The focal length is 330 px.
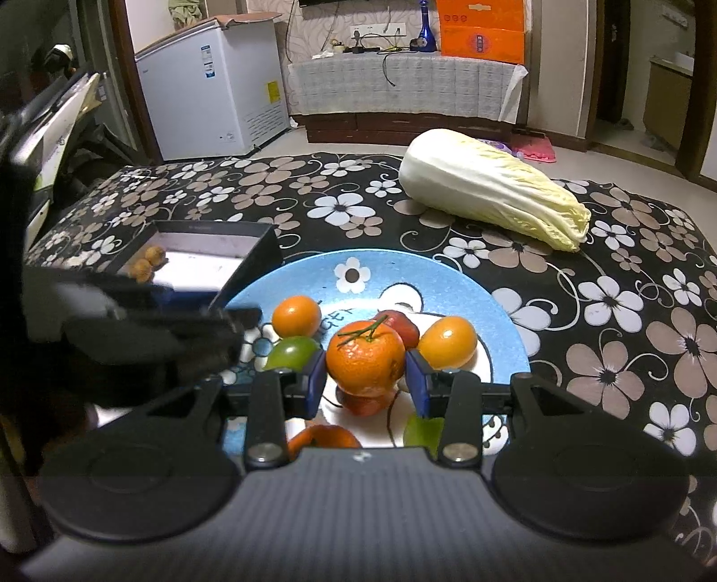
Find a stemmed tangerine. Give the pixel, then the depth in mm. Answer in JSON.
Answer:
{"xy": [364, 358], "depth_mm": 131}

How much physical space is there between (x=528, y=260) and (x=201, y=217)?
392 millimetres

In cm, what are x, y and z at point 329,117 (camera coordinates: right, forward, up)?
(-19.4, 172.0, 89.1)

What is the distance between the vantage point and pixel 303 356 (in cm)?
19.4

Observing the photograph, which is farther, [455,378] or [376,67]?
[376,67]

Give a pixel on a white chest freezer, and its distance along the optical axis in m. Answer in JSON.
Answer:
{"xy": [215, 90], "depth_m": 1.524}

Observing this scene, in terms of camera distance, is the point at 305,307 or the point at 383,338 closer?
the point at 383,338

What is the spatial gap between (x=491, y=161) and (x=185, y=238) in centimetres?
32.3

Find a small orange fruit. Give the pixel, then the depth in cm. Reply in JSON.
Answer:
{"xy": [297, 316], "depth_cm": 21.5}

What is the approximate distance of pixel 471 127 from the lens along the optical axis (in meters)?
1.50

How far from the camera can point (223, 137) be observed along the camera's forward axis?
5.711ft

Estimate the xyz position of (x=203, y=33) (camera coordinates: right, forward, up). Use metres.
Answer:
(-0.860, 1.276, 1.299)

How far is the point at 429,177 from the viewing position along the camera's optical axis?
312mm

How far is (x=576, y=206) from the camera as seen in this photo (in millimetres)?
264

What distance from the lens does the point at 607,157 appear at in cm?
160.3

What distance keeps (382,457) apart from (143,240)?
36.8 cm

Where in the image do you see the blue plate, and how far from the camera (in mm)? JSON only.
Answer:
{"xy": [448, 278], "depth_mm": 231}

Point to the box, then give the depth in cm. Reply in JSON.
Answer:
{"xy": [211, 228], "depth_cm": 30.4}

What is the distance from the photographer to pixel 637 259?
0.883 ft

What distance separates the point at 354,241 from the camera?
1.073 feet

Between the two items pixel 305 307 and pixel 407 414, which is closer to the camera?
pixel 407 414

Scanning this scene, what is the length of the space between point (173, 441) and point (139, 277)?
0.31 metres

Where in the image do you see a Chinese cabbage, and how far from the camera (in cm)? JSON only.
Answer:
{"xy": [489, 188], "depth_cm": 29.0}
